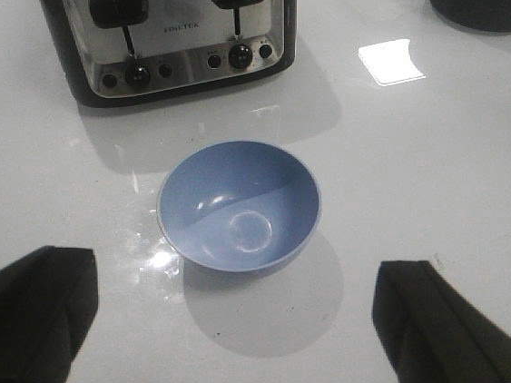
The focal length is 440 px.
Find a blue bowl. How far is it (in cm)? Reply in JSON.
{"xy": [240, 201], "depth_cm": 42.8}
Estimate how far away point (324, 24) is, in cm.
62.3
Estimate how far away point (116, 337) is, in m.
0.36
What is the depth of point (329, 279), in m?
0.38
